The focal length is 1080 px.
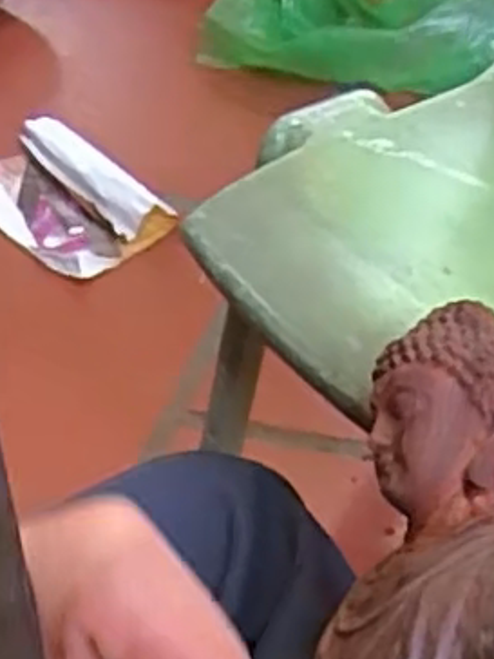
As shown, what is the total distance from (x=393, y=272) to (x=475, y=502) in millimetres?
152

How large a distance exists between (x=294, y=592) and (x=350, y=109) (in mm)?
258

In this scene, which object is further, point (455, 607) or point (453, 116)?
point (453, 116)

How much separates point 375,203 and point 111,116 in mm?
693

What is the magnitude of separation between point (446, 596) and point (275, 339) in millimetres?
178

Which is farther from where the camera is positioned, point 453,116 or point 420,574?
point 453,116

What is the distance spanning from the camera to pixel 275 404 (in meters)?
0.766

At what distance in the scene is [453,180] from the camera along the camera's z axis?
1.706 ft

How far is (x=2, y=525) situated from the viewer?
0.138 metres

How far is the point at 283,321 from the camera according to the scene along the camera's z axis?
0.455 m

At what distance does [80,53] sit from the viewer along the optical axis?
1155 mm

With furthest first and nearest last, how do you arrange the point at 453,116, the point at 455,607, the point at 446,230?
the point at 453,116
the point at 446,230
the point at 455,607

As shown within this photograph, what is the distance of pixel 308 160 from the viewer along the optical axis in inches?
20.75

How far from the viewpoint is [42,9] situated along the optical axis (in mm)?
1269

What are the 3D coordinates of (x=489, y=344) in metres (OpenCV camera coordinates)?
(0.079, 0.005, 0.351)

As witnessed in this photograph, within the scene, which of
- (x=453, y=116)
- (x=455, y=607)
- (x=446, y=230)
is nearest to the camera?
(x=455, y=607)

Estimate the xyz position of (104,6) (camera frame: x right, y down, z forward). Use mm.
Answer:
(-154, -351, 1266)

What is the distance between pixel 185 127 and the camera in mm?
1125

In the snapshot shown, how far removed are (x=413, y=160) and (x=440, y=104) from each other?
59 mm

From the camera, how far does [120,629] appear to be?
0.456 feet

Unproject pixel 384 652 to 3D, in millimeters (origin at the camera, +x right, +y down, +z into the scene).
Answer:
(39, 93, 301)

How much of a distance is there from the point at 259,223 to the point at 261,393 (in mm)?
288
